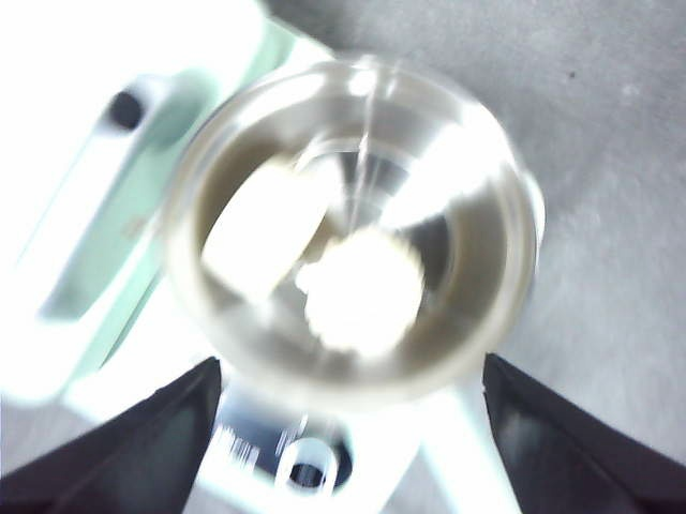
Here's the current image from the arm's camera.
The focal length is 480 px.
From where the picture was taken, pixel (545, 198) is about 0.331 metres away.
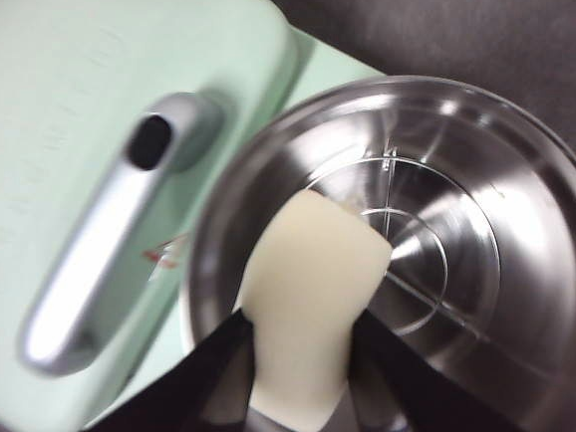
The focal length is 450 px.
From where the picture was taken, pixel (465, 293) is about 0.206 metres away.
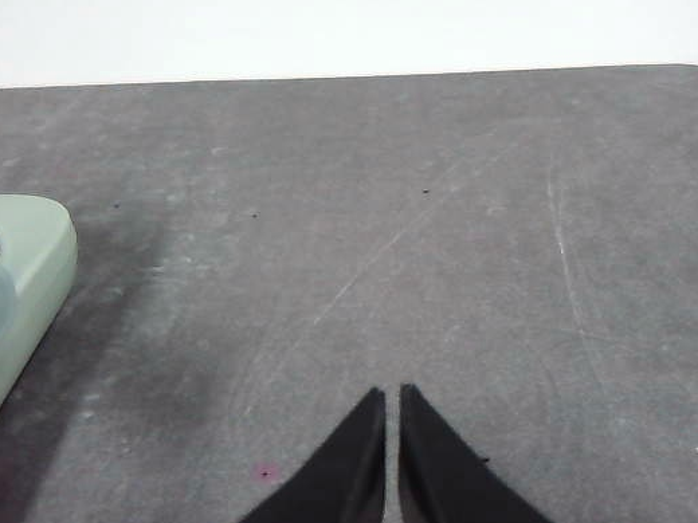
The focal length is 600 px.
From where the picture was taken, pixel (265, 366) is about 0.302 metres away.
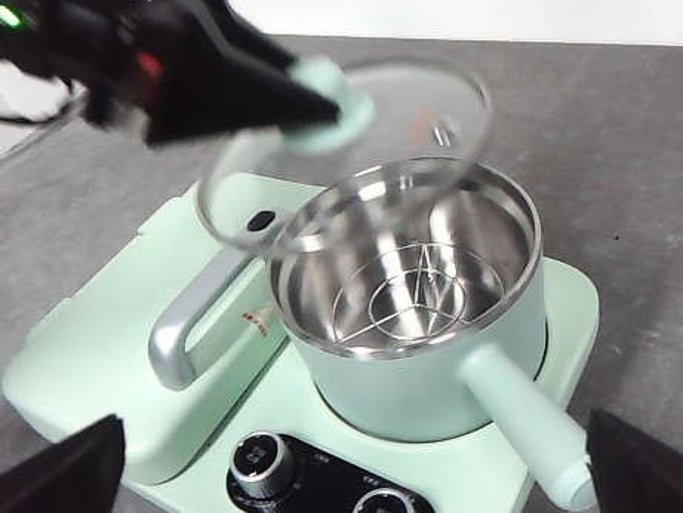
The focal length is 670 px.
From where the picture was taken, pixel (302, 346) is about 0.369 metres away.
